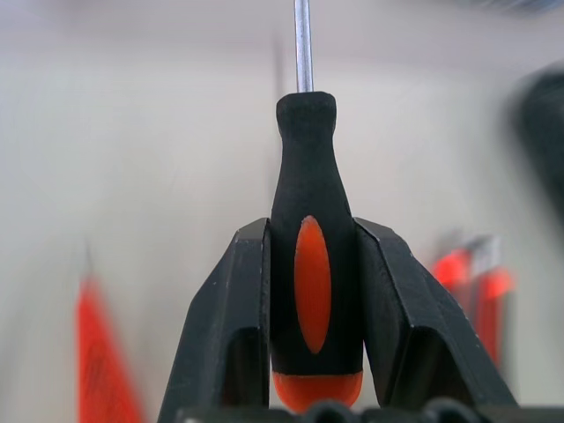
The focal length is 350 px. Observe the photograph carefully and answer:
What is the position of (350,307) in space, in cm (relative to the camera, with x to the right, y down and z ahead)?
(1.5, 2.1, 7.8)

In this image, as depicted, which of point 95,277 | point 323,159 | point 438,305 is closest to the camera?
point 438,305

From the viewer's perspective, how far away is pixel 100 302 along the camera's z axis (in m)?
0.116

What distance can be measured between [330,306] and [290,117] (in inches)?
1.93

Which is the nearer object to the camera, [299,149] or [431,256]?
[299,149]

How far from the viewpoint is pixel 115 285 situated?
11.9 cm

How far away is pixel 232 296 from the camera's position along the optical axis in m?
0.062

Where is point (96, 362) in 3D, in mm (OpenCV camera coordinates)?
(-58, 46, 107)

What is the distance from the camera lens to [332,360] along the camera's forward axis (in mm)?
77

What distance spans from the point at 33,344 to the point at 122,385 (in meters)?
0.031

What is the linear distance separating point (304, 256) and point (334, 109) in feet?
0.138

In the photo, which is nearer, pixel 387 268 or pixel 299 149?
pixel 387 268

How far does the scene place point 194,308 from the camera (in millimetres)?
64

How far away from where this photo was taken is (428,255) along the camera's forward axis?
14.6 centimetres

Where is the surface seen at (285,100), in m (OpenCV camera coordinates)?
(0.001, -0.031, 0.094)

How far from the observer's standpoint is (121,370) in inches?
4.22

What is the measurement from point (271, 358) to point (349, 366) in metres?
0.018

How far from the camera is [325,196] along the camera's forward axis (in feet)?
0.275

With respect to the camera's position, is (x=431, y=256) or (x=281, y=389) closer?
(x=281, y=389)

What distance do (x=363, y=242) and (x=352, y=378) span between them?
0.101 ft

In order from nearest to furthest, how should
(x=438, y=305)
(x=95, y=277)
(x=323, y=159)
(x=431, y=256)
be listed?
(x=438, y=305) → (x=323, y=159) → (x=95, y=277) → (x=431, y=256)

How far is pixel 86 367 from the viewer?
4.18 inches

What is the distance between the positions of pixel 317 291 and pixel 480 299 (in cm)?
9.1
